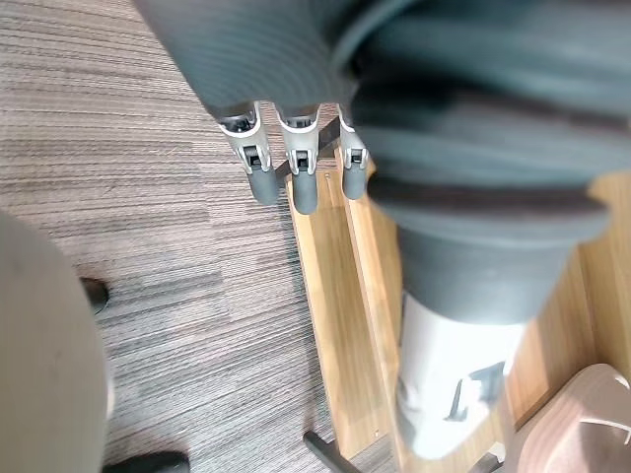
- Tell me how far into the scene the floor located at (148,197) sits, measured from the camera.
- around 0.499 meters
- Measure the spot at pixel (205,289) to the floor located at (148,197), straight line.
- around 0.182 meters
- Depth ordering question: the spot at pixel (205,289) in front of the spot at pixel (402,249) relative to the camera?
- no
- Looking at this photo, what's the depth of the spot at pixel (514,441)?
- around 0.249 meters
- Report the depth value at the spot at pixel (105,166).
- around 0.472 meters
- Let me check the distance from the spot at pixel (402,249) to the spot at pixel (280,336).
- around 0.581 meters
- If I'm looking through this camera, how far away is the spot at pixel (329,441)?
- around 0.572 meters
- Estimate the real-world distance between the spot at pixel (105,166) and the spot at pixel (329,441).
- around 0.627 meters
